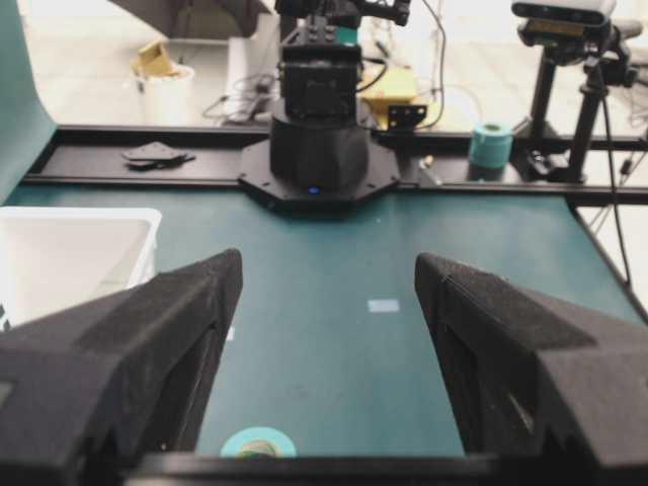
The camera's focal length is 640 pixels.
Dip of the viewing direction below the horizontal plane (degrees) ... 32
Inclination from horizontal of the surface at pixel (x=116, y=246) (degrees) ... 89
